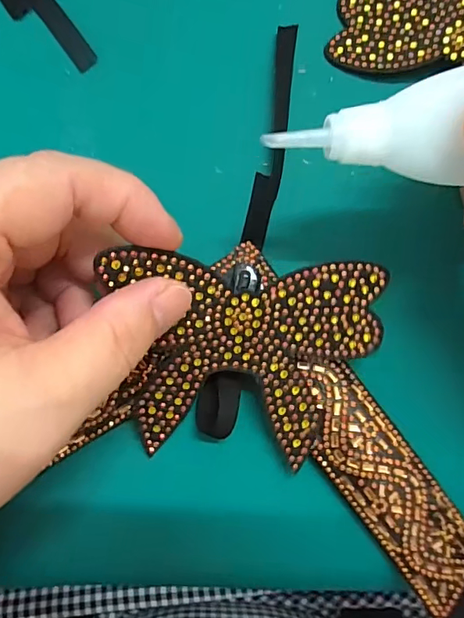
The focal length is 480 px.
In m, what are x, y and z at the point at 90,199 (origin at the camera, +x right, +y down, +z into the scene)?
(-0.036, -0.028, 0.123)

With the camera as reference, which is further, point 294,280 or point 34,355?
point 294,280

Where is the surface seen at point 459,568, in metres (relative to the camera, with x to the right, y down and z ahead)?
(0.082, 0.093, 0.173)

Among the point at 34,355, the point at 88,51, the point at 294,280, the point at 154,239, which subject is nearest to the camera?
the point at 34,355

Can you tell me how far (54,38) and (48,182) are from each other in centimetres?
11.2

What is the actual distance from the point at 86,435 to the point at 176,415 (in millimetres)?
33

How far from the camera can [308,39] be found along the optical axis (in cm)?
19.3

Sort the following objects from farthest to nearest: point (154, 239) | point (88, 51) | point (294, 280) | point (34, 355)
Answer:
point (88, 51) → point (294, 280) → point (154, 239) → point (34, 355)

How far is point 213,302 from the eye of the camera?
0.16 meters

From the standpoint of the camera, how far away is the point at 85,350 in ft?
0.40

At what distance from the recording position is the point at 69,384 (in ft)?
0.38

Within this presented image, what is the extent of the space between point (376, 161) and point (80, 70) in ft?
0.41

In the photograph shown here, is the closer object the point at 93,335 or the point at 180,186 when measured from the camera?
the point at 93,335

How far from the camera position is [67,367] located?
118mm

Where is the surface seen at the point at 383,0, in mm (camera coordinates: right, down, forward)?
(60, -123, 191)

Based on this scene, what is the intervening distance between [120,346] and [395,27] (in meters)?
0.17

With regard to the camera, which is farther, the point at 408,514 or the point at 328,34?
the point at 328,34

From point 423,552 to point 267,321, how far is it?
0.330 feet

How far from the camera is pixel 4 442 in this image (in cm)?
10.8

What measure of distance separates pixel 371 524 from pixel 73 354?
0.402 ft

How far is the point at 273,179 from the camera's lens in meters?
0.19

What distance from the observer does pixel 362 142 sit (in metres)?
0.14

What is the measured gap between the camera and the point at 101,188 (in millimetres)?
123
